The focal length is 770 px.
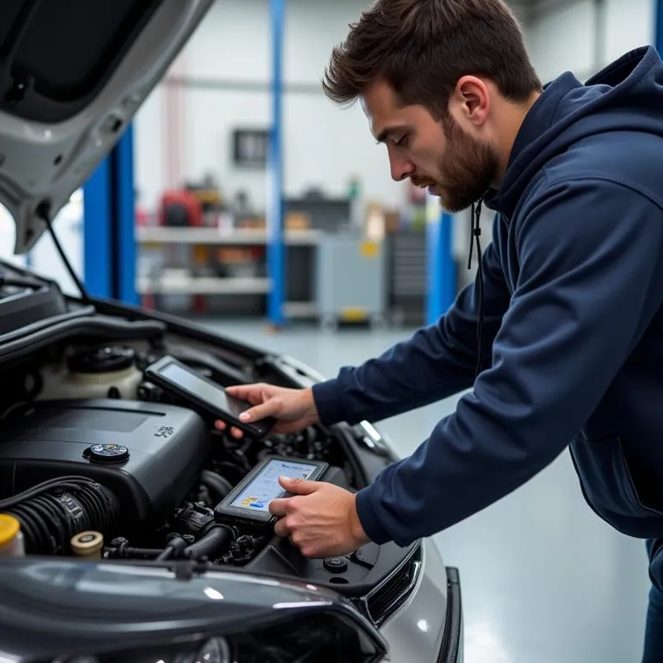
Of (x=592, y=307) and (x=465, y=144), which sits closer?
(x=592, y=307)

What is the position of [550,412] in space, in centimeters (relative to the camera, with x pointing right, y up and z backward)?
(26, -10, -91)

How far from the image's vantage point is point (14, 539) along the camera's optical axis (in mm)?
889

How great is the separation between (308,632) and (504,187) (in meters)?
0.67

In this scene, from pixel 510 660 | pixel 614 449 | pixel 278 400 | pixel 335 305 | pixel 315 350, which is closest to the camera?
pixel 614 449

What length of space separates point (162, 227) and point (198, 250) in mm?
772

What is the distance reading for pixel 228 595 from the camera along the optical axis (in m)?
0.84

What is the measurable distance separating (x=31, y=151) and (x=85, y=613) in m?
1.29

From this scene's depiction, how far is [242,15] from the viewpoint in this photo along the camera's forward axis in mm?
9105

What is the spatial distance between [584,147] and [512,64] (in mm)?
188

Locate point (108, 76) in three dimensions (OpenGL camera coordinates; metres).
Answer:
(-0.53, 0.61, -1.81)

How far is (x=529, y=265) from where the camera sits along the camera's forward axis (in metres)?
0.98

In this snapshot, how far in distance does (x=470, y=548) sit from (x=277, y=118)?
5.78 meters

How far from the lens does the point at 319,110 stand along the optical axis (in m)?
9.45

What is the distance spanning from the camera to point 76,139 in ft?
6.15

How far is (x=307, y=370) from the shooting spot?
72.5 inches

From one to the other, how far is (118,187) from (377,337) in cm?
409

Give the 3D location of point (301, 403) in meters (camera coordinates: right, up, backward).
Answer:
(-0.06, -0.15, -1.56)

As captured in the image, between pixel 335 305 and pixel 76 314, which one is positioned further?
pixel 335 305

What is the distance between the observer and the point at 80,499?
1.10 meters

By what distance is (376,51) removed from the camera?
112 cm

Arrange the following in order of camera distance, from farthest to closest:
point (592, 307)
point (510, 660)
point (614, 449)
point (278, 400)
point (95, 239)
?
point (95, 239) → point (510, 660) → point (278, 400) → point (614, 449) → point (592, 307)

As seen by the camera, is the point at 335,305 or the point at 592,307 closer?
the point at 592,307
